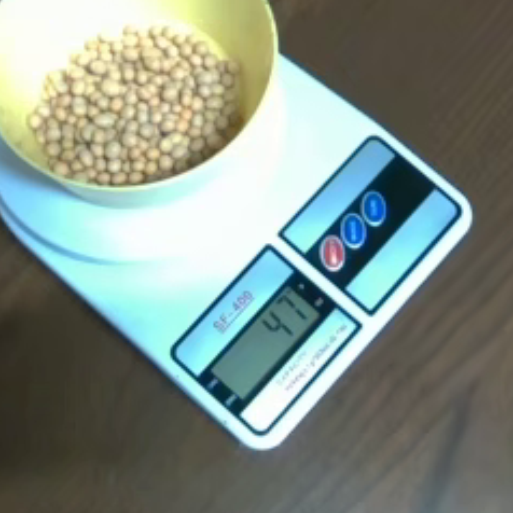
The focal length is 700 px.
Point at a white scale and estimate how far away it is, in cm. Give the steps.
Pixel: (251, 276)
Edges: (102, 313), (311, 78)
Apparent size = sqrt((311 - 102)^2 + (313 - 78)^2) = 314 px
Physical size: about 15.1 cm
Depth = focal length * physical size / apparent size = 700 * 15.1 / 314 = 33.7 cm
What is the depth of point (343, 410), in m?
0.315
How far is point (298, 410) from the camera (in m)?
0.303
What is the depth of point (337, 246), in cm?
31.6
